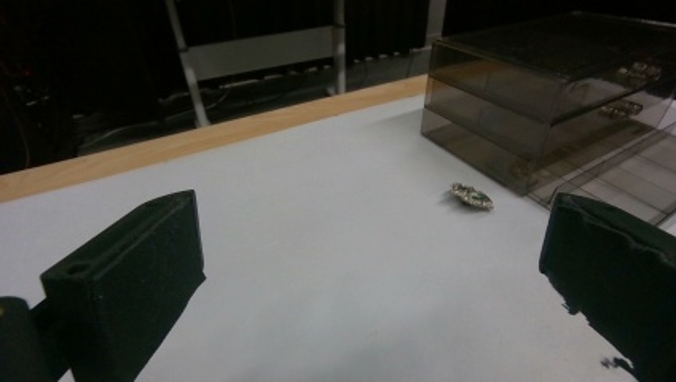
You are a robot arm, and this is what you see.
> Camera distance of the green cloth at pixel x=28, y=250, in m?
I can't see the green cloth here.
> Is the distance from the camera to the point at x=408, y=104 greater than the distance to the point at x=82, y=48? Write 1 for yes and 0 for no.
0
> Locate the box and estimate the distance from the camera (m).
x=549, y=96, 0.250m
